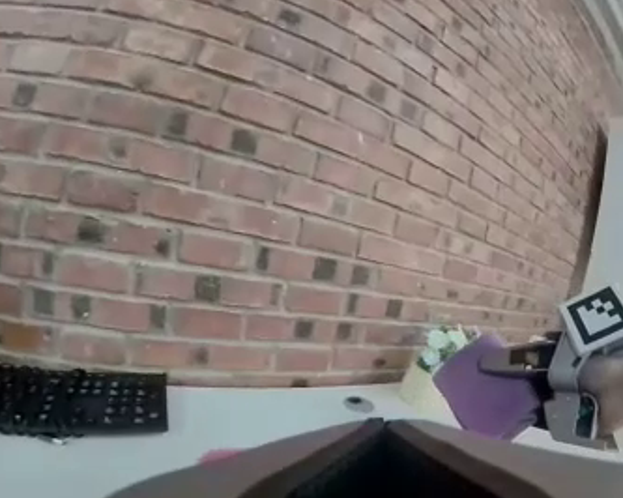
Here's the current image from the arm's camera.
Is pixel (289, 218) nearer the camera than the cloth at (485, 382), or is it the reverse? Answer: The closer one is the cloth at (485, 382).
Depth to pixel (285, 414), please. Answer in cm. A rough figure will do. Answer: Pixel (285, 414) sits about 41 centimeters away.
Determine the additional camera distance of pixel (438, 225) over pixel (405, 410). Answer in cm. A rough figure will do. Answer: 14 centimeters, approximately.
Does pixel (247, 206) lie farther from the camera than pixel (571, 79)? (Y/N) Answer: N
Please report the distance between the lens and pixel (341, 304). Answer in cm. A rough figure will do. Answer: Looks like 54 centimeters.
